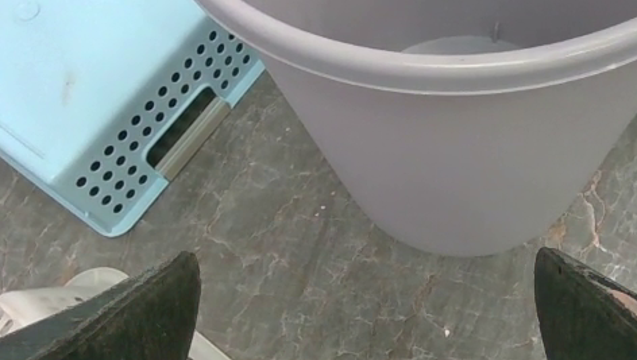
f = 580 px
Given point (x=439, y=66) and point (x=462, y=140), the farther one from the lens is point (x=462, y=140).
Between point (x=444, y=188) and point (x=151, y=167), the greater distance from the camera belongs to point (x=151, y=167).
Straight-line distance, point (x=43, y=96) to point (x=250, y=314): 21.9 cm.
